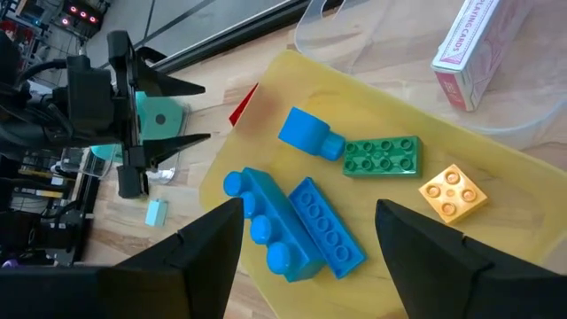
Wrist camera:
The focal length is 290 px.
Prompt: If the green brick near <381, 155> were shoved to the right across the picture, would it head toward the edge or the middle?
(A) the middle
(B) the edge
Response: (B) the edge

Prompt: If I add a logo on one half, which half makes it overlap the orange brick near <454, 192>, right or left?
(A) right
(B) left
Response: (A) right

